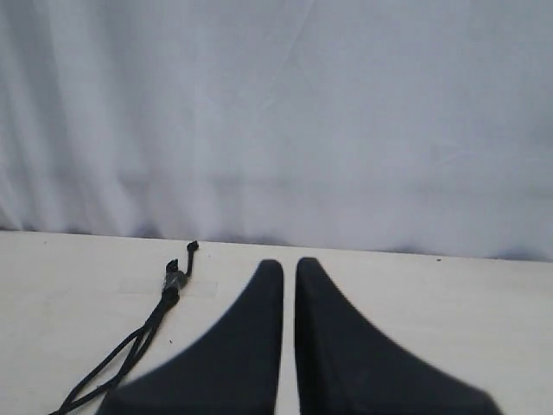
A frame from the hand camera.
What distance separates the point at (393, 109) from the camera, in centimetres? 57.4 cm
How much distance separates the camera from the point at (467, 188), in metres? 0.620 m
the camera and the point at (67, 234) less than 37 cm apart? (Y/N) N
